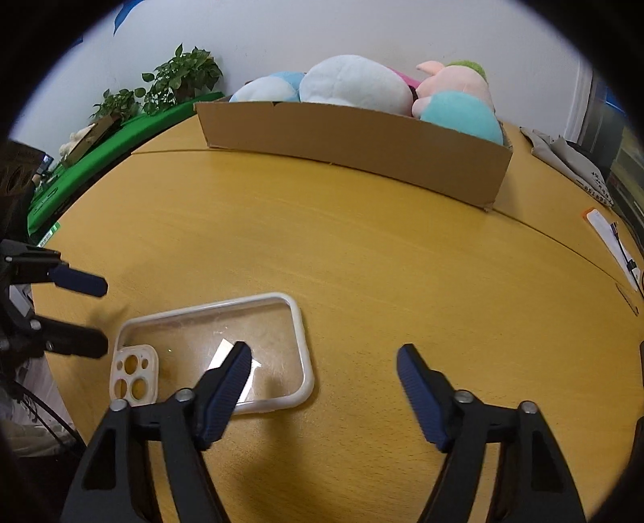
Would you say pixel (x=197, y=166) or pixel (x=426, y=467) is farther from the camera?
Pixel (x=197, y=166)
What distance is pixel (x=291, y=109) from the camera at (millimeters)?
224 millimeters
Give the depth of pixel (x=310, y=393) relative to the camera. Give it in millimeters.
129 millimeters
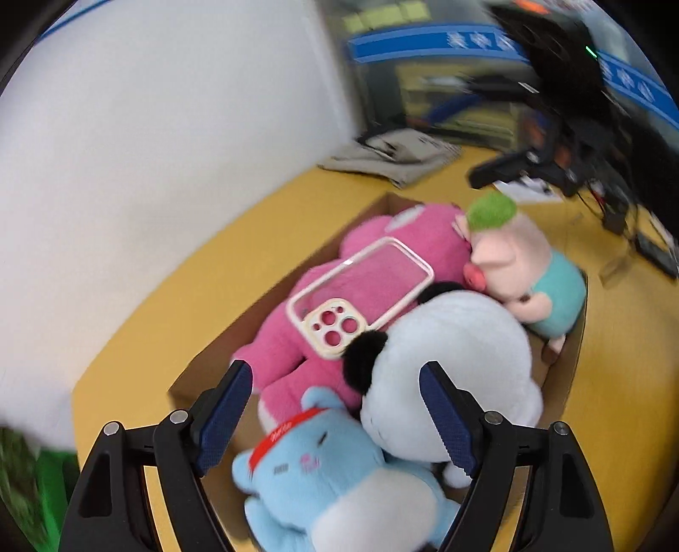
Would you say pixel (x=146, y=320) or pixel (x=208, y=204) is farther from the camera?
Pixel (x=208, y=204)
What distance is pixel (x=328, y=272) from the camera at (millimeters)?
289 millimeters
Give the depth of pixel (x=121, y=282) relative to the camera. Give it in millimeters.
530 millimeters
